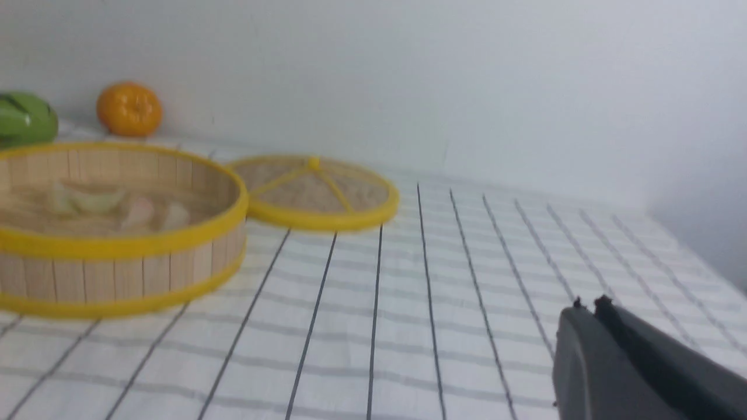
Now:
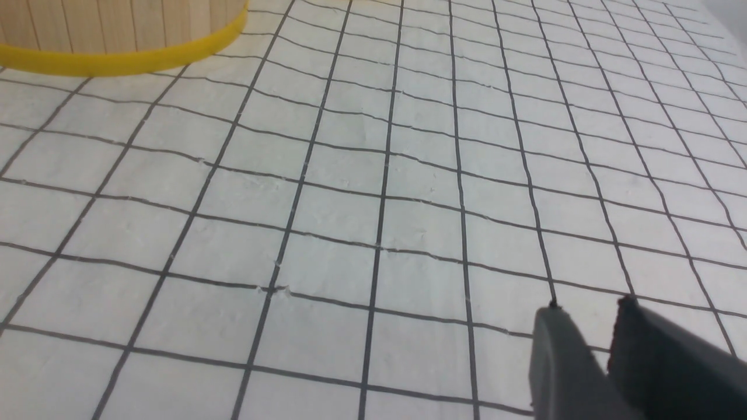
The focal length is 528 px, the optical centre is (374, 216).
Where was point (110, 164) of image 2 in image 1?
[111, 405]
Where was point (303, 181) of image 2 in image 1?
[291, 409]
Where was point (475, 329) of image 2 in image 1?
out of view
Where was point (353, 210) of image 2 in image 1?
out of view
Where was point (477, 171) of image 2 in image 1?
[457, 384]
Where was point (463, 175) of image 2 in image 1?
[445, 394]
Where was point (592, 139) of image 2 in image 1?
hidden
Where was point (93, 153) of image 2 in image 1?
[95, 397]
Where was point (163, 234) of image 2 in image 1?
out of view
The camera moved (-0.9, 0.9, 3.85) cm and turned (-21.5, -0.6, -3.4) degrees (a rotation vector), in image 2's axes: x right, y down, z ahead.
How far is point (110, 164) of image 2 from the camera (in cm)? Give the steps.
In image 1: (111, 405)
Lens distortion: small
Corrected for the turn = (111, 405) rotated by (21.5, 0.6, 3.4) degrees = (127, 184)
Disparity in y = 184 - 164 = 20 px
Pixels from centre = 184 - 216 = -32 px
Depth = (focal length * move down - pixels from centre * move ahead) / disparity = (528 * 0.9 - (-32) * 3.85) / 20 = (475.2 - (-123.2)) / 20 = 598.4 / 20 = 29.9 cm
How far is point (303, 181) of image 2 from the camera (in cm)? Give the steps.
In image 1: (291, 409)
Lens distortion: small
Corrected for the turn = (291, 409) rotated by (21.5, 0.6, 3.4) degrees = (297, 198)
Disparity in y = 198 - 181 = 17 px
Pixels from centre = 198 - 216 = -18 px
Depth = (focal length * move down - pixels from centre * move ahead) / disparity = (528 * 0.9 - (-18) * 3.85) / 17 = (475.2 - (-69.3)) / 17 = 544.5 / 17 = 32.0 cm
